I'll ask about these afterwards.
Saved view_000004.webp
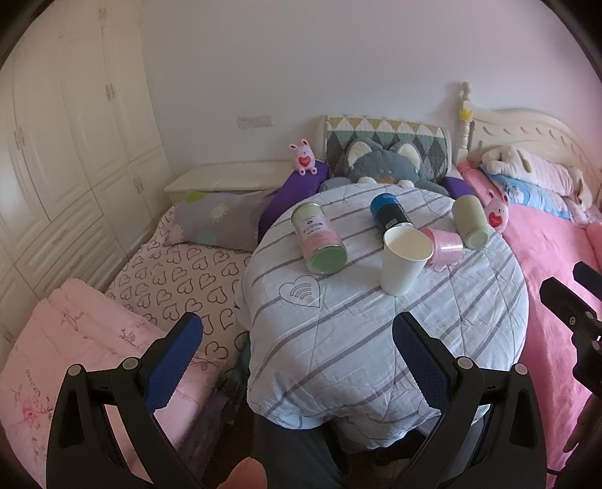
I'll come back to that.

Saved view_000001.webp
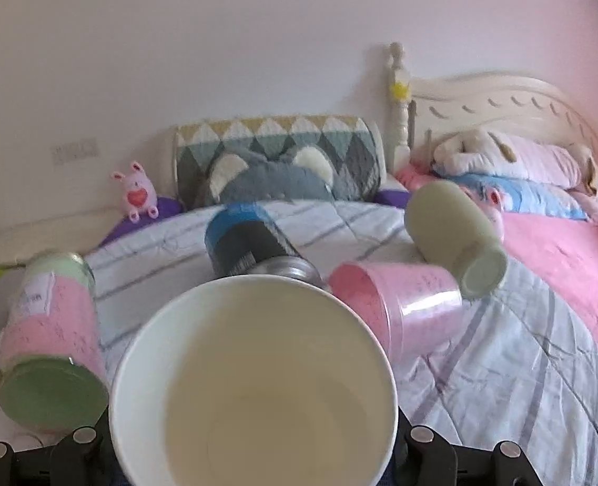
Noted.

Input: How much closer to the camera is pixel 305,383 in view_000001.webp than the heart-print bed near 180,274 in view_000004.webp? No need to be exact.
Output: 0.94 metres
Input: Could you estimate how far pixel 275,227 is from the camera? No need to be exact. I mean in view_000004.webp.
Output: 0.49 metres
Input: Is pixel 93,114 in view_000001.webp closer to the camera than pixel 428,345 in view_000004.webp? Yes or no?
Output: no
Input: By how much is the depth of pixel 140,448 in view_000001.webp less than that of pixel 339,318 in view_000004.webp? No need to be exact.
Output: 0.25 metres
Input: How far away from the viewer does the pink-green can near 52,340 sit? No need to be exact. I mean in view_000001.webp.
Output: 0.12 metres
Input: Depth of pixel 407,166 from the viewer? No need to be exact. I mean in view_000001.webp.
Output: 1.19 metres
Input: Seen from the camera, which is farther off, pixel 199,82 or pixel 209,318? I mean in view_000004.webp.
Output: pixel 199,82
